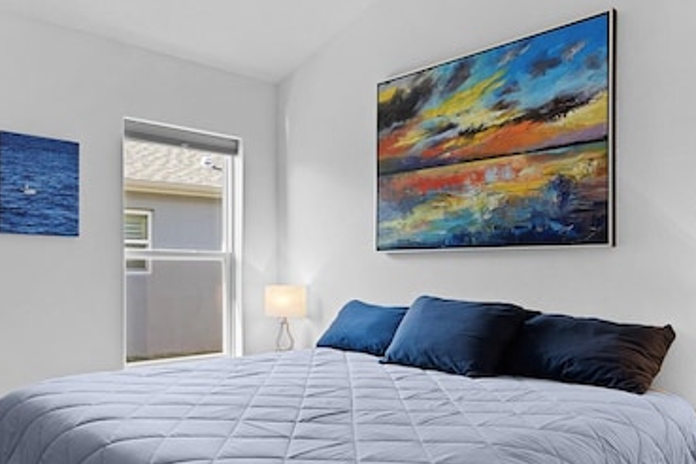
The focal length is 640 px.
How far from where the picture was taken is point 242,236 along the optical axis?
4420 mm

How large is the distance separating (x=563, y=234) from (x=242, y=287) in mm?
2172

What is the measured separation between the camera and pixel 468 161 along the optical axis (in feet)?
11.6

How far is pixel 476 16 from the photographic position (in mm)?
3591

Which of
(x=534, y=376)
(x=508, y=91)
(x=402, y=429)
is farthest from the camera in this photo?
(x=508, y=91)

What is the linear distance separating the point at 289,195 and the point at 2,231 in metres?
1.99

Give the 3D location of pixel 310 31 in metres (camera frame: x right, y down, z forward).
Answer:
(-0.26, -1.28, 4.19)

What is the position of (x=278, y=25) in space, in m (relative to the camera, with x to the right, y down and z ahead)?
(-0.45, -1.28, 4.04)

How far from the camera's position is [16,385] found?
3.16m

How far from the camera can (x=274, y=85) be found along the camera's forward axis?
15.3 ft

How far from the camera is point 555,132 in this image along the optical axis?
3.19 meters

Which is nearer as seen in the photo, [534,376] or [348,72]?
[534,376]

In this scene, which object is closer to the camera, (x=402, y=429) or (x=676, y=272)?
(x=402, y=429)

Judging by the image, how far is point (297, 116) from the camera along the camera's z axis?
4.54 metres

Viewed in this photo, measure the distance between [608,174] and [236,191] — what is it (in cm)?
241

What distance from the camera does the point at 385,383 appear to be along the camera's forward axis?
258cm

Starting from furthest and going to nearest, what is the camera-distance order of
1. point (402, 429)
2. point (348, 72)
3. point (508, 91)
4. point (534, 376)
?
point (348, 72) → point (508, 91) → point (534, 376) → point (402, 429)

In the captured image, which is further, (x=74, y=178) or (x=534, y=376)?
(x=74, y=178)

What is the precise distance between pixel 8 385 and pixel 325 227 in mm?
2169

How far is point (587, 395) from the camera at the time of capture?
7.85ft

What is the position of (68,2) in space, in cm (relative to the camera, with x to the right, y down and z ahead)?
(-147, -120, 330)

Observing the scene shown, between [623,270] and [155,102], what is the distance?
8.96 feet

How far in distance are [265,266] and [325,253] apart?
1.66ft
